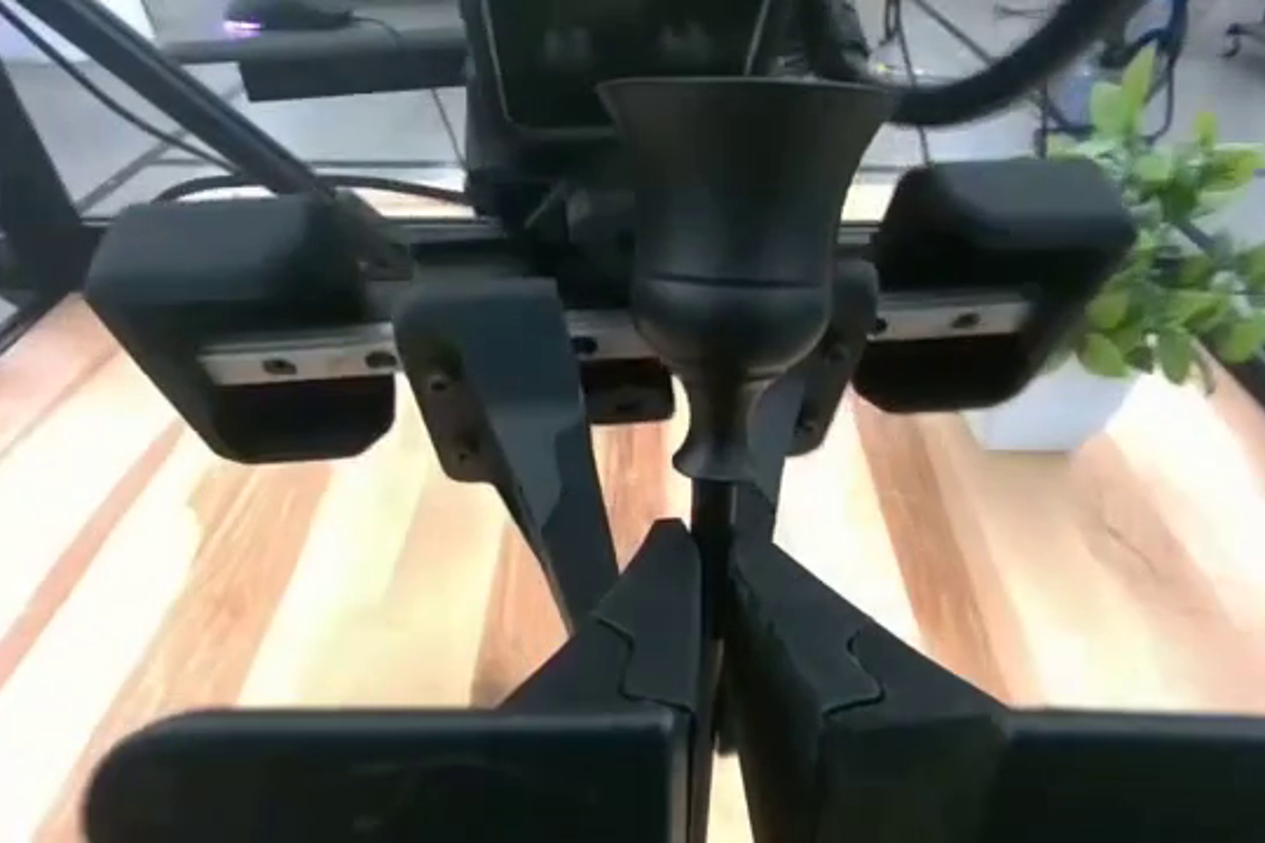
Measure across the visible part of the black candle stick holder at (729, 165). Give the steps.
True span ≈ 4.5 cm
Opposite edges: (746, 78), (746, 462)
Span in pixels = 462 - 78 = 384 px
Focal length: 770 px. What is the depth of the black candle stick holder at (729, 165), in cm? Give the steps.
Depth = focal length · true span / span in pixels = 770 · 4.5 / 384 = 9.0 cm
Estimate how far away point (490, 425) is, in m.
0.122
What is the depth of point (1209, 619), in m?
0.310
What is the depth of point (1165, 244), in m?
0.295
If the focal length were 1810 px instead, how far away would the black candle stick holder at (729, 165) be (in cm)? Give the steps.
Depth = focal length · true span / span in pixels = 1810 · 4.5 / 384 = 21.2 cm
